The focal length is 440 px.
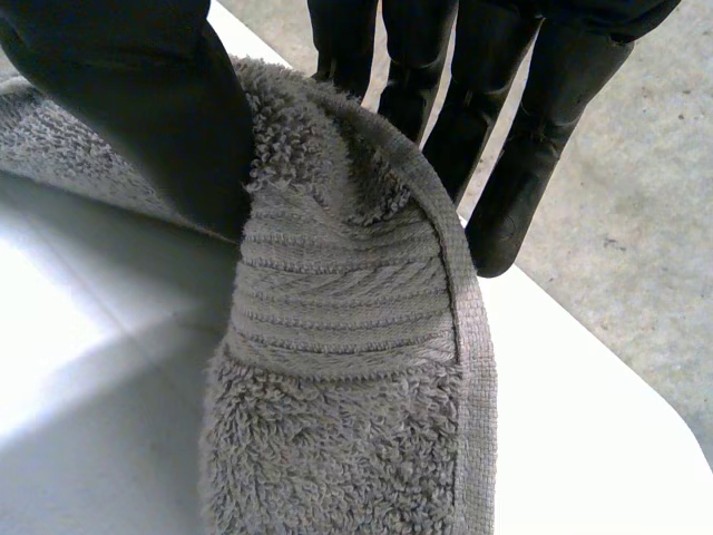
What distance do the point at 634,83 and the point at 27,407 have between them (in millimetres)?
645

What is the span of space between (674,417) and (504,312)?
0.314 meters

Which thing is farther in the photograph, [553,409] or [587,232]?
[587,232]

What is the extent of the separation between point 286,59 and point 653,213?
0.577m

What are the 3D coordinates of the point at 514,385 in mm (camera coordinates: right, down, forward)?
(125, 93, 337)

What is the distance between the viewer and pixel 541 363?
40.6 centimetres

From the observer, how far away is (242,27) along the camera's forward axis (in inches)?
27.68

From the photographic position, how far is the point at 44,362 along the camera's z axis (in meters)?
0.146

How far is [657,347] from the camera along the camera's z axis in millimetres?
581

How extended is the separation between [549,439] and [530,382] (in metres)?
0.058

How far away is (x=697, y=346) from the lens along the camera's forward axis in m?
0.561

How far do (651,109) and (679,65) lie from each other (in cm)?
5.2

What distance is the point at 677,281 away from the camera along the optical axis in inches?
21.80

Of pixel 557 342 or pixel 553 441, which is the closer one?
pixel 553 441

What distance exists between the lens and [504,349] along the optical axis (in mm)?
375

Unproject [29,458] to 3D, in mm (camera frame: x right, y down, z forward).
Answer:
(-96, 58, 129)

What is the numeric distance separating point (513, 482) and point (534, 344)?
0.206 metres

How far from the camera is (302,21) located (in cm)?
68.4

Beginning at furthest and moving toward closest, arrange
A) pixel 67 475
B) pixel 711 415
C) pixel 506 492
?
pixel 711 415
pixel 506 492
pixel 67 475

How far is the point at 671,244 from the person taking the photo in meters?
0.548

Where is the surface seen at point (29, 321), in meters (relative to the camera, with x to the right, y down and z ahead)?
(-0.113, 0.020, 0.152)

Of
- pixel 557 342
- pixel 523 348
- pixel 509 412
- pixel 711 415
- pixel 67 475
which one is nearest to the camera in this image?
pixel 67 475

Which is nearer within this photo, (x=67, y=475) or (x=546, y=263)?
(x=67, y=475)
